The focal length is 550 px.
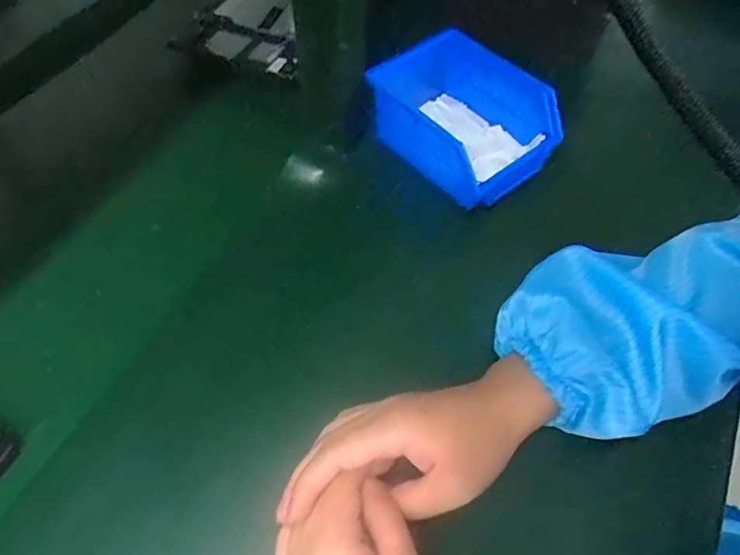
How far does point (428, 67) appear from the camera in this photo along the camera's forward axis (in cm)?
51.4

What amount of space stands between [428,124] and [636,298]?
0.666ft

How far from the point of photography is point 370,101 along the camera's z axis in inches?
19.15

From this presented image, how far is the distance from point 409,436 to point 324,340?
1.118ft

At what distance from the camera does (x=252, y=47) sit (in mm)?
572

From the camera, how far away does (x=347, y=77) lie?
485 mm

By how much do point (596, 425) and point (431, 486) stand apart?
0.109 m

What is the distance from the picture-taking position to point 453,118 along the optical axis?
51.9cm

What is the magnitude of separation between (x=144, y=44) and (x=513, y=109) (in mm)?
407

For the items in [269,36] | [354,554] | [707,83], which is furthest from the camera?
[707,83]

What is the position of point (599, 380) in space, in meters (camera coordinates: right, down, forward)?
(0.136, 0.061, 0.326)

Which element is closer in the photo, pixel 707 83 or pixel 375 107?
pixel 375 107

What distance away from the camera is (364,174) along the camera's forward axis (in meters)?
0.524

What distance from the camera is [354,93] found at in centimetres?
49.0

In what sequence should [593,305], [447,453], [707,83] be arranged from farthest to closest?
[707,83] > [593,305] > [447,453]

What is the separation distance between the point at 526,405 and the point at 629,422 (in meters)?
0.062

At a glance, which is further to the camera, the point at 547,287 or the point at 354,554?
the point at 547,287

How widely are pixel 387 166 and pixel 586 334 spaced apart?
259 mm

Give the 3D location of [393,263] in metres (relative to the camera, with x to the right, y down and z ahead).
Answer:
(0.026, -0.016, 0.601)

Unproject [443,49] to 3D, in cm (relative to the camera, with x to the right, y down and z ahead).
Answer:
(6.5, -20.1, 48.9)

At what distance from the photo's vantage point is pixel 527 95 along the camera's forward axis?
1.510ft

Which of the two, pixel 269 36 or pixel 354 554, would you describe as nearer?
pixel 354 554

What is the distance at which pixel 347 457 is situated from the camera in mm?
302
